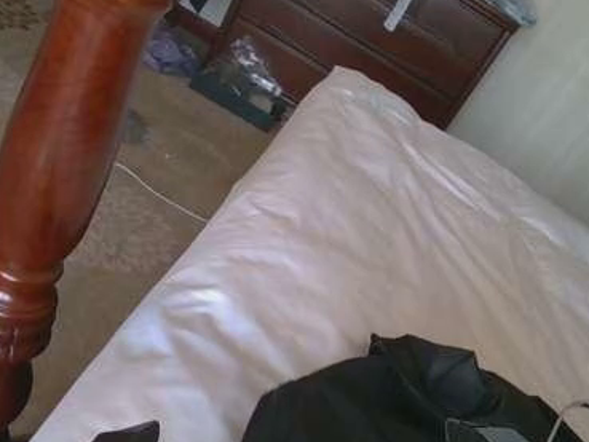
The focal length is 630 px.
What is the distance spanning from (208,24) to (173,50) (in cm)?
54.0

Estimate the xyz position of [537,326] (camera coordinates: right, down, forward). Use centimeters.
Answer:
(34.7, 15.2, 90.1)

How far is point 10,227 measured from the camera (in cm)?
57.4

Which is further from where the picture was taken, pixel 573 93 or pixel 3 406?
pixel 573 93

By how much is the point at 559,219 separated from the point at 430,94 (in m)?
1.622

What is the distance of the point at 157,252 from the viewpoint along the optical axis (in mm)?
1718

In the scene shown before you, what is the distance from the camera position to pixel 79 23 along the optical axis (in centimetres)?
49.6

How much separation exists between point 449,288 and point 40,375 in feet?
2.715

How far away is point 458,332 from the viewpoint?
754 mm

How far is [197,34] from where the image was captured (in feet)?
11.047

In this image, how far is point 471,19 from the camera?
2.892m

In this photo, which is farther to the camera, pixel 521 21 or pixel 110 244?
pixel 521 21

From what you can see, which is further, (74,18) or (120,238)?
(120,238)

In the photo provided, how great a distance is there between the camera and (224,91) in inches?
113.87

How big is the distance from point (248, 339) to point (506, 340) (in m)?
0.413

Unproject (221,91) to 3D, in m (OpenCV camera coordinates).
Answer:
(-0.332, -0.573, 2.890)

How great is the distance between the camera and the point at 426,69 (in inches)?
118.03

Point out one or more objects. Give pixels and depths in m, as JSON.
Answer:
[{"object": "reddish-brown turned pole", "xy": [53, 203], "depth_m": 0.562}]
